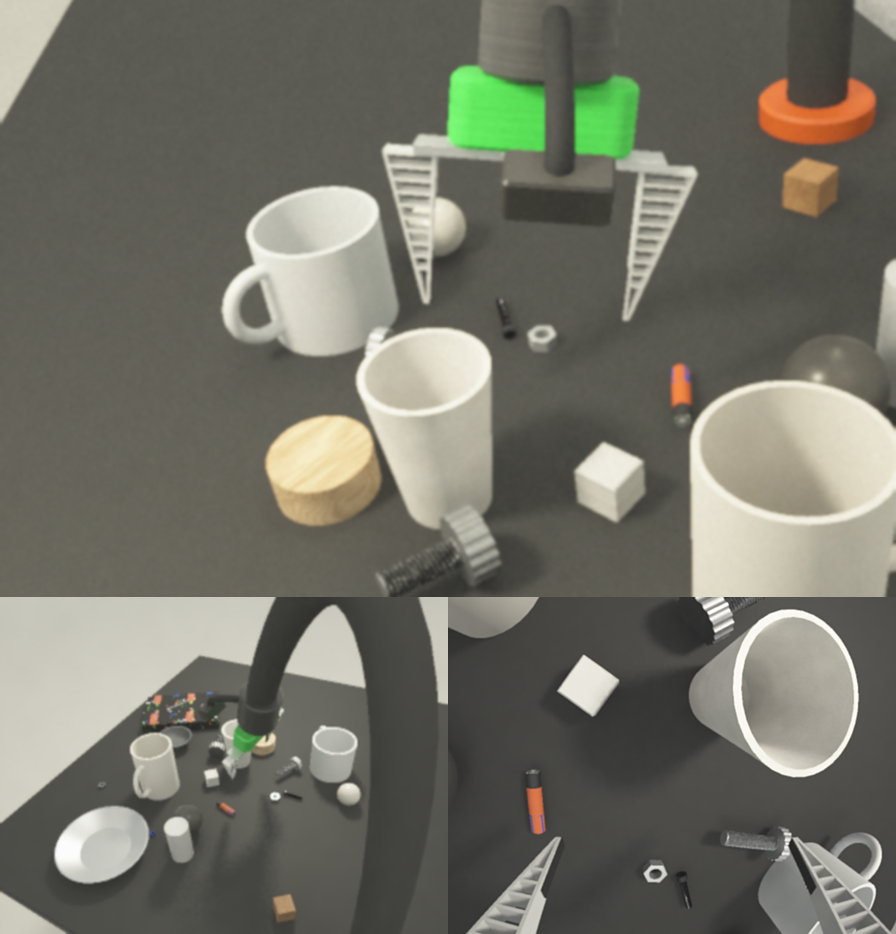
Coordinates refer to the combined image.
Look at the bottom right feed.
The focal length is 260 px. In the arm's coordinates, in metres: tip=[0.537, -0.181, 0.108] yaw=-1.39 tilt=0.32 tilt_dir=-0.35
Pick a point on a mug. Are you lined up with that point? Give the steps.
Mug: at (797, 903)
Spot straight below the gripper: (654, 792)
Offset right in the picture ~ 0.108 m
Offset up in the picture ~ -0.086 m
Picture right, in the arm's axes = (cos(yaw), sin(yaw)) = (cos(-1.39), sin(-1.39)) = (0.180, -0.984)
Picture up, in the arm's axes = (-sin(yaw), cos(yaw)) = (0.984, 0.180)
Move = offset right * picture right + offset up * picture up = 0.108 * (0.180, -0.984) + (-0.086) * (0.984, 0.180) = (-0.065, -0.122) m
New position = tip + move = (0.537, -0.181) + (-0.065, -0.122) = (0.472, -0.303) m
Length of the move = sqrt((-0.065)**2 + (-0.122)**2) = 0.138 m
Lined up (within 0.02 m)? 0.138 >= 0.02, so no
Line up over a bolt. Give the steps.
Bolt: at (684, 888)
Spot straight below the gripper: (654, 792)
Offset right in the picture ~ 0.024 m
Offset up in the picture ~ -0.083 m
Picture right, in the arm's axes = (cos(yaw), sin(yaw)) = (cos(-1.39), sin(-1.39)) = (0.180, -0.984)
Picture up, in the arm's axes = (-sin(yaw), cos(yaw)) = (0.984, 0.180)
Move = offset right * picture right + offset up * picture up = 0.024 * (0.180, -0.984) + (-0.083) * (0.984, 0.180) = (-0.077, -0.039) m
New position = tip + move = (0.537, -0.181) + (-0.077, -0.039) = (0.460, -0.220) m
Length of the move = sqrt((-0.077)**2 + (-0.039)**2) = 0.086 m
Lined up to begin with (within 0.02 m)? 0.086 >= 0.02, so no
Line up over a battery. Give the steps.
Battery: at (535, 801)
Spot straight below the gripper: (654, 792)
Offset right in the picture ~ -0.084 m
Offset up in the picture ~ -0.001 m
Picture right, in the arm's axes = (cos(yaw), sin(yaw)) = (cos(-1.39), sin(-1.39)) = (0.180, -0.984)
Picture up, in the arm's axes = (-sin(yaw), cos(yaw)) = (0.984, 0.180)
Move = offset right * picture right + offset up * picture up = -0.084 * (0.180, -0.984) + (-0.001) * (0.984, 0.180) = (-0.016, 0.082) m
New position = tip + move = (0.537, -0.181) + (-0.016, 0.082) = (0.521, -0.099) m
Length of the move = sqrt((-0.016)**2 + 0.082**2) = 0.084 m
Lined up to begin with (within 0.02 m)? 0.084 >= 0.02, so no
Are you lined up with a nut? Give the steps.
Nut: at (655, 875)
Spot straight below the gripper: (654, 792)
Offset right in the picture ~ 0.000 m
Offset up in the picture ~ -0.069 m
Picture right, in the arm's axes = (cos(yaw), sin(yaw)) = (cos(-1.39), sin(-1.39)) = (0.180, -0.984)
Picture up, in the arm's axes = (-sin(yaw), cos(yaw)) = (0.984, 0.180)
Move = offset right * picture right + offset up * picture up = 0.000 * (0.180, -0.984) + (-0.069) * (0.984, 0.180) = (-0.068, -0.012) m
New position = tip + move = (0.537, -0.181) + (-0.068, -0.012) = (0.469, -0.193) m
Length of the move = sqrt((-0.068)**2 + (-0.012)**2) = 0.069 m
Lined up (within 0.02 m)? 0.069 >= 0.02, so no
